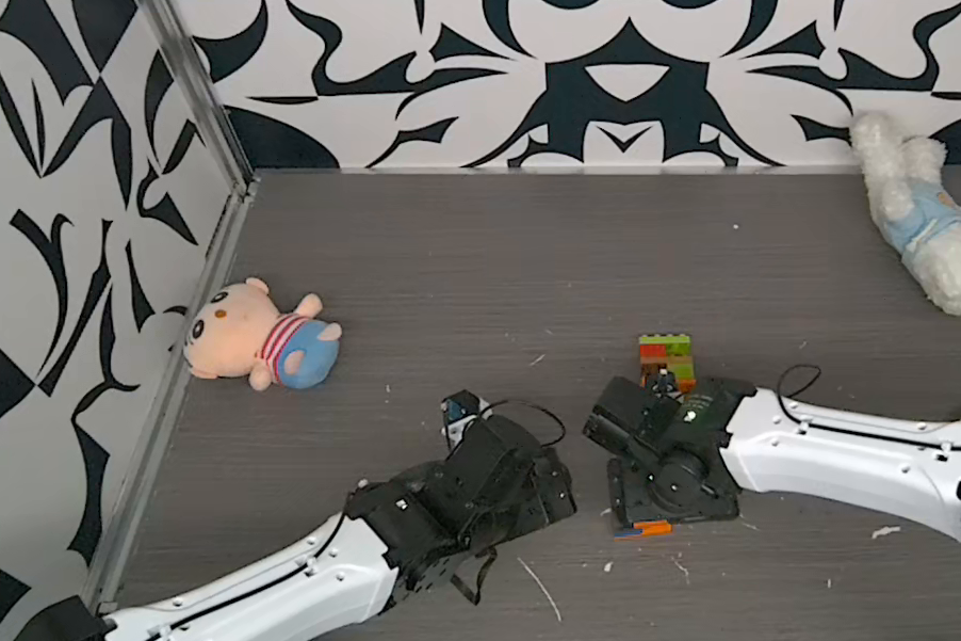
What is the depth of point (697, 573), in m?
0.860
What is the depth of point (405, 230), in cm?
121.1
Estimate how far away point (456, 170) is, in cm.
125.8
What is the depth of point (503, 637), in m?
0.816
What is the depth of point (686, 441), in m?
0.611
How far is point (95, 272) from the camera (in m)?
0.925
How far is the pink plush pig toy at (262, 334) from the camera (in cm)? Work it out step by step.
True size ≈ 18.5 cm
Opposite edges: (184, 318), (341, 350)
Size in pixels = √((341 − 184)² + (350 − 318)²) = 160 px
Focal length ≈ 810 px
Distance from the camera = focal length × true size ÷ size in pixels = 810 × 18.5 ÷ 160 = 93.7 cm
